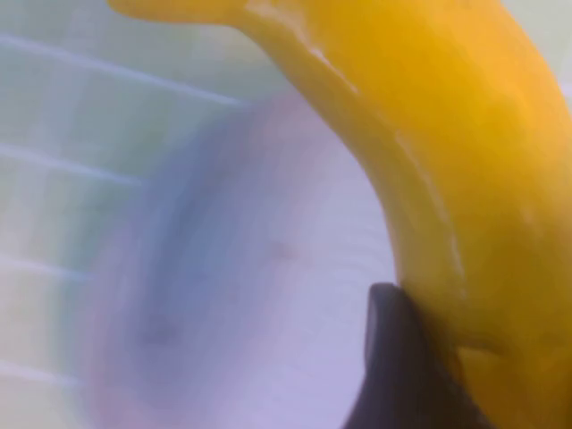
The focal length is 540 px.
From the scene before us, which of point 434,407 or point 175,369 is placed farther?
point 175,369

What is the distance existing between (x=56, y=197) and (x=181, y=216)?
0.05m

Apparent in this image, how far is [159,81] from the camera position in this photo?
0.704ft

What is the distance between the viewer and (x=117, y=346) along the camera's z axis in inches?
8.45

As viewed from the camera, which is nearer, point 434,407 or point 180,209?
point 434,407

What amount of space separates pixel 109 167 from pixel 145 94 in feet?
0.10

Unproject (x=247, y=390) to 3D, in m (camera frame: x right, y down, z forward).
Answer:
(-0.015, 0.066, 0.219)

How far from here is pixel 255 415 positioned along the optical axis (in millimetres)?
219

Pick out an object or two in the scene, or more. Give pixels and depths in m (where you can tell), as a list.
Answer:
- banana (447, 133)
- plate (250, 314): 0.218 m

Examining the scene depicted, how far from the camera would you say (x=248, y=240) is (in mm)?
216

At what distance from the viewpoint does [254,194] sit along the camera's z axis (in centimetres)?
21.6

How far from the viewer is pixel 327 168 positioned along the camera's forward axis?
0.22 metres

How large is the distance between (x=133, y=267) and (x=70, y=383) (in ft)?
0.17

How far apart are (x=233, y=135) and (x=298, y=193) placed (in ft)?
0.11

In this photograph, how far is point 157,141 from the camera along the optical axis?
0.704 ft

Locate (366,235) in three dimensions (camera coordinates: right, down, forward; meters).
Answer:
(0.033, 0.004, 0.219)

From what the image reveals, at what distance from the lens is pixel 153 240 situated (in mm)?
213
